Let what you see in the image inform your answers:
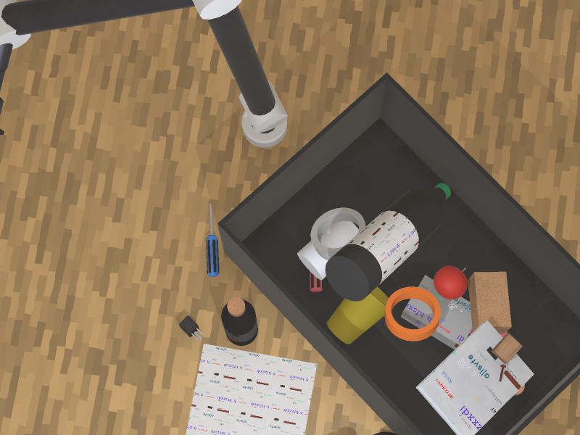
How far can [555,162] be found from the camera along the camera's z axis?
8.709ft

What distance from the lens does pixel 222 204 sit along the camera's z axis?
2639 millimetres

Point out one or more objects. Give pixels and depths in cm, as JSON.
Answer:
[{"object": "box", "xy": [489, 300], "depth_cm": 247.2}, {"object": "cup", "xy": [357, 316], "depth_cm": 248.8}]

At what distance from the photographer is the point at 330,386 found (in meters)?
2.553

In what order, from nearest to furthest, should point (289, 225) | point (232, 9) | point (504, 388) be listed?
1. point (232, 9)
2. point (504, 388)
3. point (289, 225)

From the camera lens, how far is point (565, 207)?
8.638ft

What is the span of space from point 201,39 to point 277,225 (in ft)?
1.307

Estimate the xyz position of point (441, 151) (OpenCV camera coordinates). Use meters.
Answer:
(0.271, -0.117, 2.518)

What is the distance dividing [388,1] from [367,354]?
0.694 meters

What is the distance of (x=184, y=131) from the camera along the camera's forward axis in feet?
8.775

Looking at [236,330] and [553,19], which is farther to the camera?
[553,19]

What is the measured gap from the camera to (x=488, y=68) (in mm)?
2702

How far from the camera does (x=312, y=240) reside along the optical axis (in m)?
2.470

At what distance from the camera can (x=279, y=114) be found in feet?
8.302

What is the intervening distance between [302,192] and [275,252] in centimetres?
12.6

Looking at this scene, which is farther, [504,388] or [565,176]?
[565,176]

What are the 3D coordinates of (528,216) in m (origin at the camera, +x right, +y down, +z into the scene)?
(0.407, -0.002, 2.402)

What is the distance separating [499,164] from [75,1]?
948 millimetres
